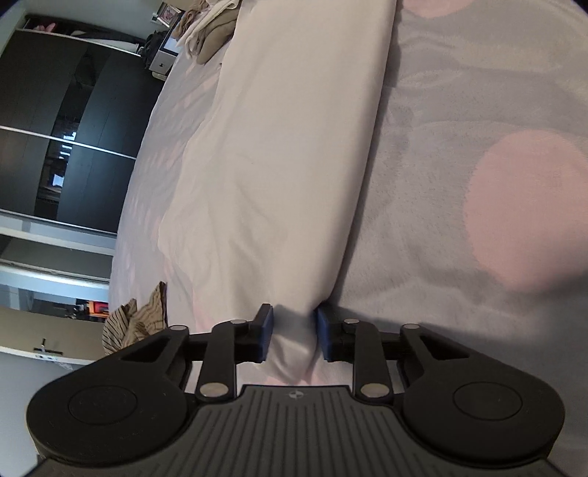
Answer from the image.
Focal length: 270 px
Q: Tell me the distance between the camera and the point at column 253, row 161. Report lengths in inches. Reply in plain English.
A: The point at column 253, row 161 appears at a camera distance of 8.6 inches.
Q: Using depth, how far is the point at column 253, row 161 from the point at column 169, row 119, in inches? Reply in plain English.
A: The distance of the point at column 253, row 161 from the point at column 169, row 119 is about 25.9 inches.
Q: Depth reading at the point at column 372, row 127, in inches? Reply in plain English.
A: The estimated depth of the point at column 372, row 127 from the camera is 5.6 inches.
Q: Distance, the point at column 117, row 46 to the point at column 133, row 104, in inches? Reply in plain English.
A: Between the point at column 117, row 46 and the point at column 133, row 104, the distance is 24.3 inches.
Q: How much distance separates the camera from the point at column 370, row 360, in inches? Reply in plain English.
A: The point at column 370, row 360 is at a depth of 2.9 inches.
